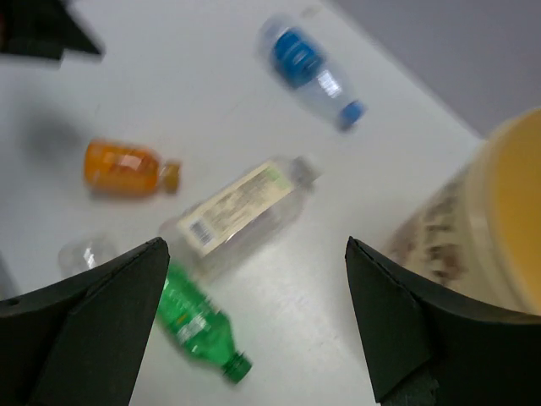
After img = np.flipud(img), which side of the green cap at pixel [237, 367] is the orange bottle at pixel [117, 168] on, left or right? left
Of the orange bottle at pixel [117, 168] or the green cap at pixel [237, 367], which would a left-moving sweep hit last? the orange bottle
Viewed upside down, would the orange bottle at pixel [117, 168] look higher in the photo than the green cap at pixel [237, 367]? no
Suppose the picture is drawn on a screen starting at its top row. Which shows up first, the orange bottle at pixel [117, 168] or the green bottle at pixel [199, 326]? the orange bottle
